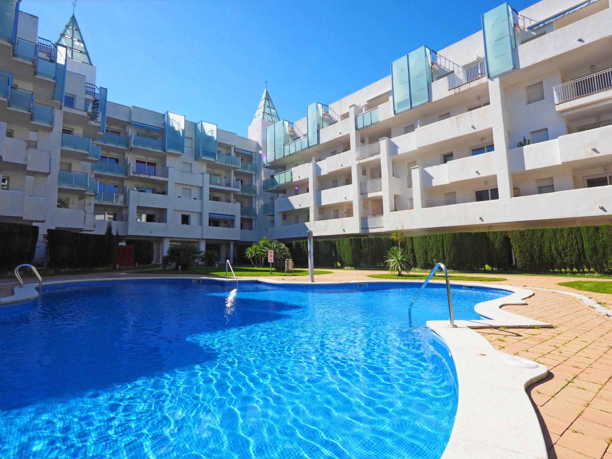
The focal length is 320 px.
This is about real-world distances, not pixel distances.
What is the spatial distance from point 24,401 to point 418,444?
14.3 feet

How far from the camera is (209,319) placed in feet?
26.8

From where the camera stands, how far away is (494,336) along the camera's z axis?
4844mm

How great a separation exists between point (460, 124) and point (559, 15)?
815 cm

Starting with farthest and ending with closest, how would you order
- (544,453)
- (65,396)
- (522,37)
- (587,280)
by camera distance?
(522,37) > (587,280) > (65,396) > (544,453)

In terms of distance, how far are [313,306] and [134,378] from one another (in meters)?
6.24

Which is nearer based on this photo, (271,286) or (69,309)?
(69,309)

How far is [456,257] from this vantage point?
19250mm

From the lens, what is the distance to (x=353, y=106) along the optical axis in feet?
96.7

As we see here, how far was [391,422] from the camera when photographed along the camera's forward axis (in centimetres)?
320

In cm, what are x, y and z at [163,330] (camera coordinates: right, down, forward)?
(-319, 226, 708)

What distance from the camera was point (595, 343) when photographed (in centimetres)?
428

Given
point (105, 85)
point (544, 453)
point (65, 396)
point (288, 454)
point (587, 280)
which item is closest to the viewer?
point (544, 453)

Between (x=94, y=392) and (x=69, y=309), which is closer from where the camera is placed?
(x=94, y=392)

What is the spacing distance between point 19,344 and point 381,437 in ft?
22.0

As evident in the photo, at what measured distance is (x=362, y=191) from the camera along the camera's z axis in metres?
28.3

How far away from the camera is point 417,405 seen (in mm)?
3537

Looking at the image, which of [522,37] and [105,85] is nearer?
[522,37]

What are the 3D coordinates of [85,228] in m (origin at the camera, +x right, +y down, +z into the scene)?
(-16.95, -0.10, 24.25)

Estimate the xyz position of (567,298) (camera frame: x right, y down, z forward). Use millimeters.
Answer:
(7034, 1860, 8477)

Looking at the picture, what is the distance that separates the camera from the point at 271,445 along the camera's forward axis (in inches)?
115

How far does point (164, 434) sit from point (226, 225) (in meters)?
35.0

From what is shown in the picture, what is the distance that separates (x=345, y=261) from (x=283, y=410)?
22489mm
